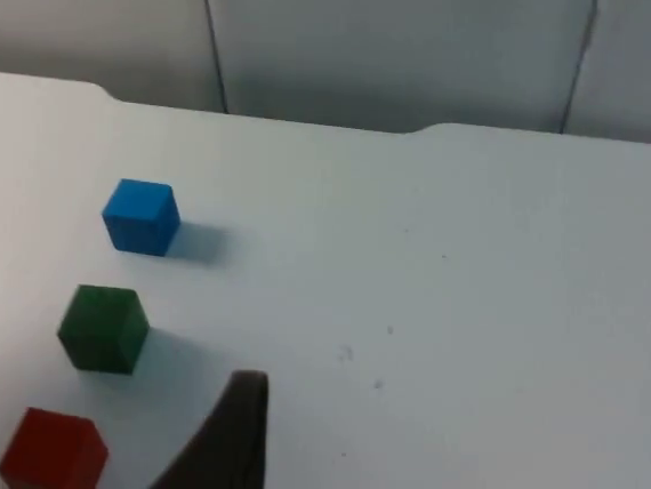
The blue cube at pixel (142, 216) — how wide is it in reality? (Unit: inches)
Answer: About 2.8 in across.
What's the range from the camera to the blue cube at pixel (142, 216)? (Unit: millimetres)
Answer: Maybe 620 mm.
